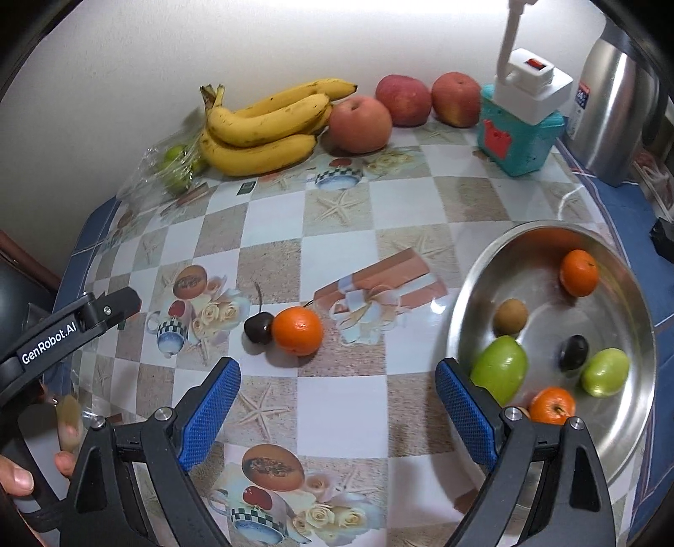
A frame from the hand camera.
Which one is more in the foreground, the dark cherry at [258, 327] or the steel bowl at [475, 271]?
The steel bowl.

Of the two, the point at [394, 414] and the point at [210, 185], which is closest to the camera?
The point at [394, 414].

Calculate the distance from the steel bowl at [475, 271] to the point at [444, 478]. Use centimetres. A rough figure will do.
15 centimeters.

which of the point at [140, 209] and the point at [321, 140] does the camera see from farther away
The point at [140, 209].

For this image, is the camera closer to the point at [504, 230] or not, when compared with the point at [447, 164]? Reply YES or NO.
YES.

Length of the straight line joining the point at [394, 414] and the dark cherry at [258, 327] in centimetres? A rough figure will do.
12 centimeters.

How far does the camera sit from the point at [444, 478] in centimetres? A rough figure will do.
13 centimeters.

